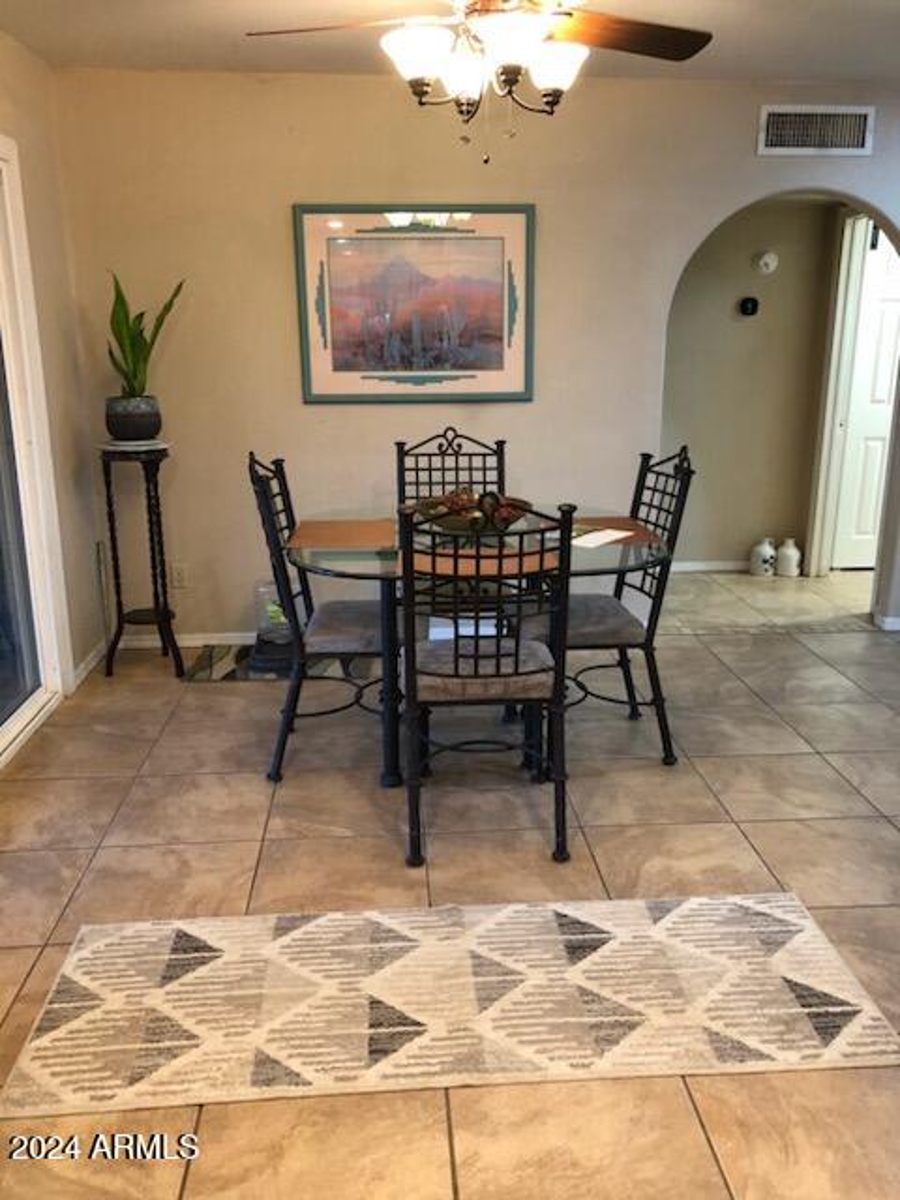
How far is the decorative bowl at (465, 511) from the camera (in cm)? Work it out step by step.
Opposite edges: (413, 511), (530, 511)
True span: about 34.3 cm
Apparent span = 530 - 413 = 117 px
Focal length: about 950 px
Distance from the camera = focal length * true span / apparent span = 950 * 34.3 / 117 = 278.5 cm
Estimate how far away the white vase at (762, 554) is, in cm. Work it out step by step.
Opposite edges: (764, 538), (764, 576)
True span: about 22.8 cm
Apparent span = 576 - 538 = 38 px
Distance from the camera = focal length * true span / apparent span = 950 * 22.8 / 38 = 570.0 cm
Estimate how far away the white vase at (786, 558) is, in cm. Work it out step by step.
Opposite edges: (788, 538), (788, 578)
True span: about 23.8 cm
Apparent span = 578 - 538 = 40 px
Distance from the camera = focal length * true span / apparent span = 950 * 23.8 / 40 = 565.2 cm
